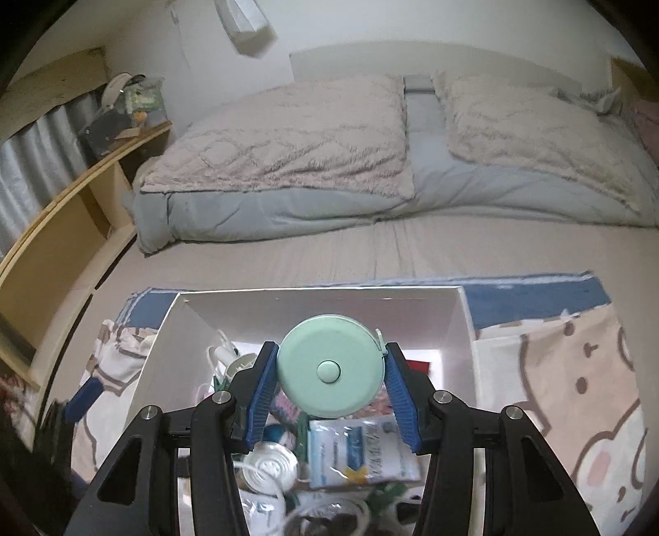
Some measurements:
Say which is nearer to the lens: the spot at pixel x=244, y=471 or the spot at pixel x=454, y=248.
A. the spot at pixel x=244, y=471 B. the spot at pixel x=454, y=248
A
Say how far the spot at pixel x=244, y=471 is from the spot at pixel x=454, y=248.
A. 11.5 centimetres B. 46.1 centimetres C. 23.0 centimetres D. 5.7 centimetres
B
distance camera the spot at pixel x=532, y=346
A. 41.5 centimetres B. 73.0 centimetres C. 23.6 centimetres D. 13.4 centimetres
C
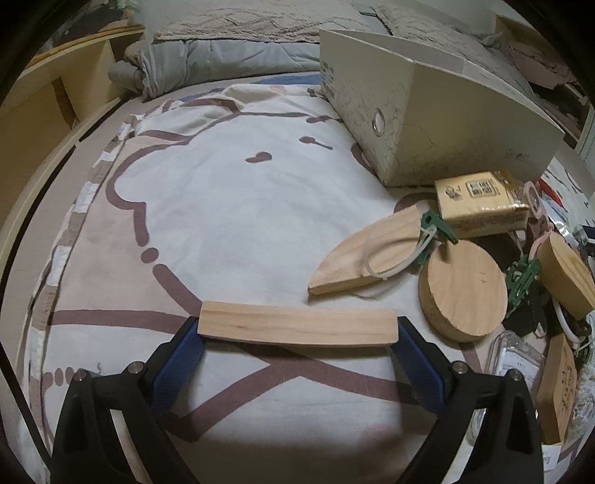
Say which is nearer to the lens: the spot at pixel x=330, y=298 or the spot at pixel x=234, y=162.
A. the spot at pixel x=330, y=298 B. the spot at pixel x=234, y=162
A
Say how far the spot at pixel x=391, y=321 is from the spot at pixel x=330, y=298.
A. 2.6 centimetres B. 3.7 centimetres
B
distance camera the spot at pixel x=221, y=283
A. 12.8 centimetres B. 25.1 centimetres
A
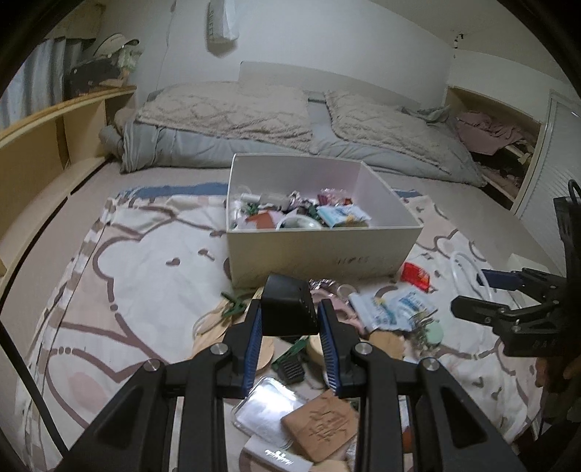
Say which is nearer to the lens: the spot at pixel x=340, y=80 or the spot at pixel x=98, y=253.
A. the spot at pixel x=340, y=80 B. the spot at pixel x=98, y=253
B
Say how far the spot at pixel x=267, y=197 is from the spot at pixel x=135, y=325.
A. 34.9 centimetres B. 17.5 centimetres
A
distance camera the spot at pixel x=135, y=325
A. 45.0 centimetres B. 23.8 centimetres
B
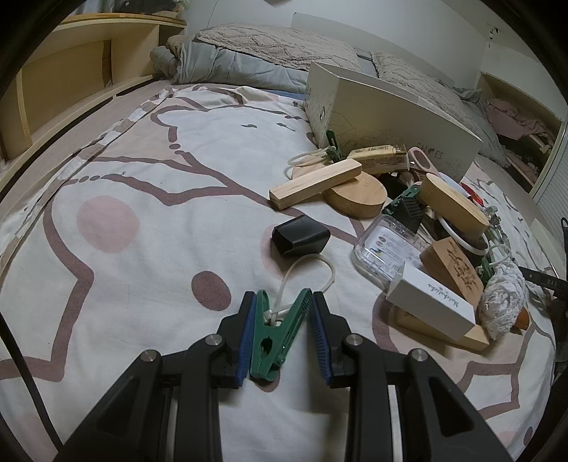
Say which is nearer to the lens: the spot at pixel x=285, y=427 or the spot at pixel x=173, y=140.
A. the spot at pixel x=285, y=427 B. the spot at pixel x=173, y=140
A
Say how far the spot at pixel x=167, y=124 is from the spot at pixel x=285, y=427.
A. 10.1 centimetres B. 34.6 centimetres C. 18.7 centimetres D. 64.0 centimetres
B
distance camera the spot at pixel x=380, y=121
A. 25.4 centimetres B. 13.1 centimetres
A
